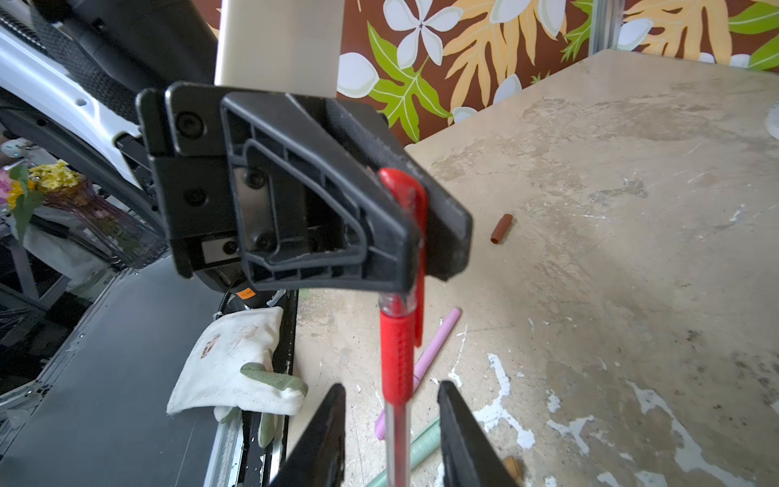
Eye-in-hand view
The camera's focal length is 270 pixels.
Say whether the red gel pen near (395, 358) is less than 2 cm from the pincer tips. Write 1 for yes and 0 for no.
0
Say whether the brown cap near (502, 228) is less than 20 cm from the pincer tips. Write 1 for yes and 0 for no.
0
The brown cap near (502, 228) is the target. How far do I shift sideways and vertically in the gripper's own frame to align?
14.0 cm to the right; 5.0 cm down
